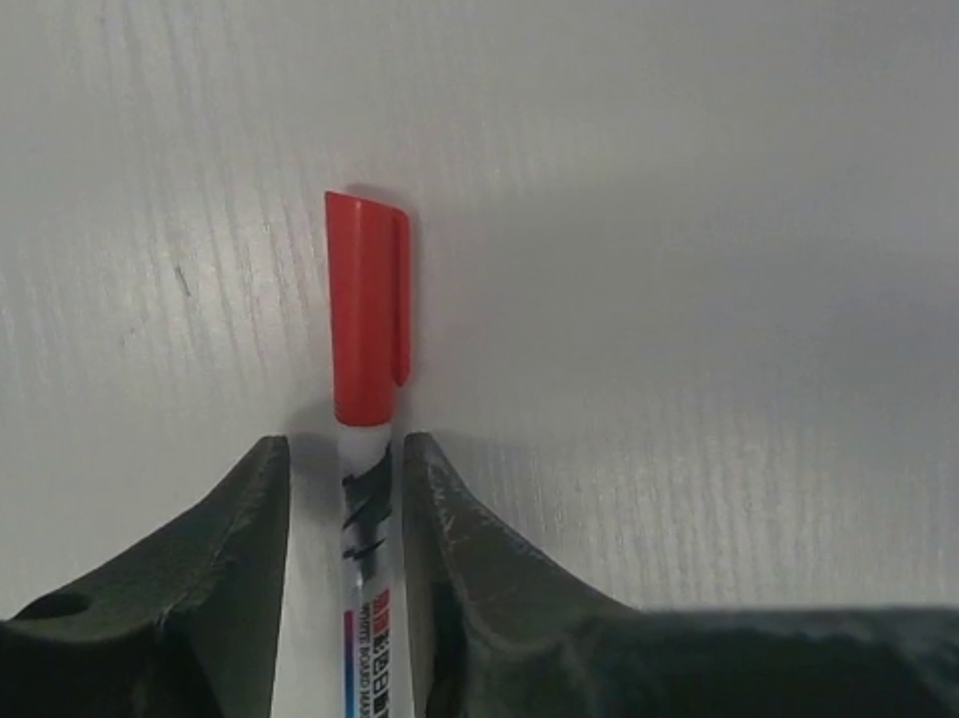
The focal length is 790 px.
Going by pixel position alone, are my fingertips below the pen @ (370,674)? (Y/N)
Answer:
N.
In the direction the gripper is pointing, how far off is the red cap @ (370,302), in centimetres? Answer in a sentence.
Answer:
The forward offset of the red cap @ (370,302) from the gripper's fingertips along the gripper's axis is 1.2 cm.
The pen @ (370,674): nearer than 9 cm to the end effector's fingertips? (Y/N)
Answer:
Y
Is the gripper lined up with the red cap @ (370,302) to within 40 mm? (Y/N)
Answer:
Y
